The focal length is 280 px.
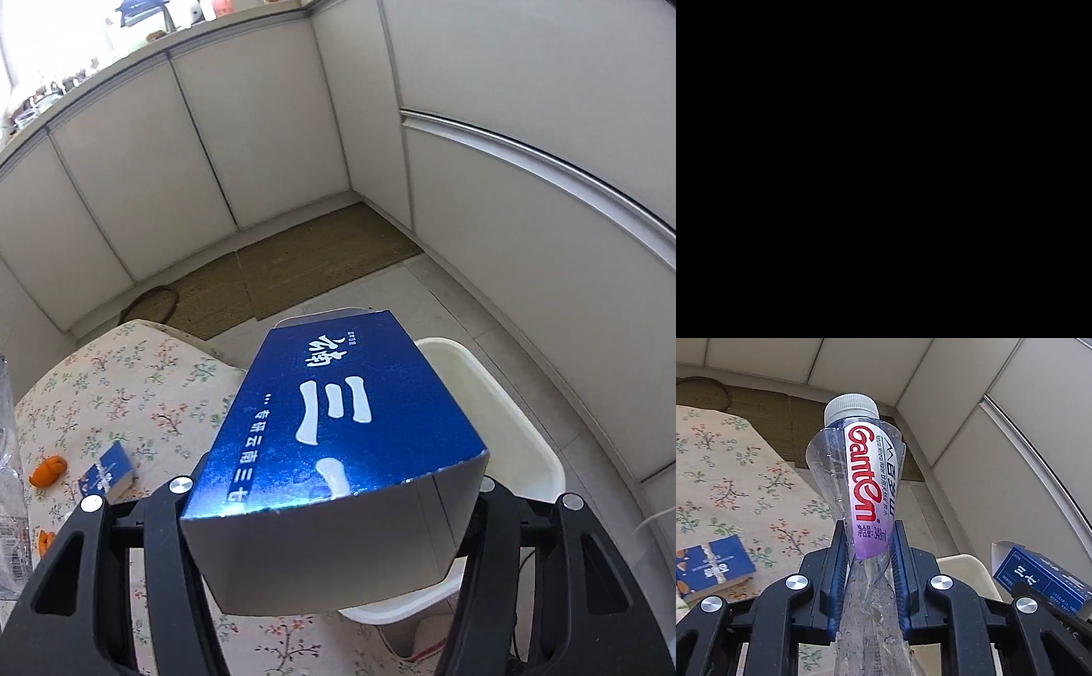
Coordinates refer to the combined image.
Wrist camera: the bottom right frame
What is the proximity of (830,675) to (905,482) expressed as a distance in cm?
78.8

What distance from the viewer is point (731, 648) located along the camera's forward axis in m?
0.06

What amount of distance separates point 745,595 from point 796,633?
0.855 feet

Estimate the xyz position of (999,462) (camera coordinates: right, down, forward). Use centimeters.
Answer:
(31.4, -11.1, 70.2)

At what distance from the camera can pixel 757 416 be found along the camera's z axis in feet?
2.77

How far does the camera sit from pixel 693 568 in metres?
0.25

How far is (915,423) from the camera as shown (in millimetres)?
1038

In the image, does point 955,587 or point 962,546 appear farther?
point 962,546

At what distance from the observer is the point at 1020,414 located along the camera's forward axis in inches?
25.02

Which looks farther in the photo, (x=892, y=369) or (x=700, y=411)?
(x=892, y=369)

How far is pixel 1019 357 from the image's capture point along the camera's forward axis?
616mm

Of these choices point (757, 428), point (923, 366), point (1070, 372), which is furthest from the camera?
point (923, 366)

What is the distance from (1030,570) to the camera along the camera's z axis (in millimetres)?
239

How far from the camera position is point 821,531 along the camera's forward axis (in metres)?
0.39

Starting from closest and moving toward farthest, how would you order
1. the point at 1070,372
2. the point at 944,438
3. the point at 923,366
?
the point at 1070,372 → the point at 944,438 → the point at 923,366

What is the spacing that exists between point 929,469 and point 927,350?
478 mm

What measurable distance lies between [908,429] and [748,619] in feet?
3.57

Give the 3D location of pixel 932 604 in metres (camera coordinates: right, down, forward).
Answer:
(0.014, 0.028, 0.077)

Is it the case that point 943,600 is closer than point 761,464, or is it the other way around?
point 943,600

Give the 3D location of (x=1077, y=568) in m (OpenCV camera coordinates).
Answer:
(0.422, 0.152, 0.497)

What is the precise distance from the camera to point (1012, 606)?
71 mm

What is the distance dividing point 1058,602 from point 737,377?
1.09m

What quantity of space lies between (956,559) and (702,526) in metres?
0.40
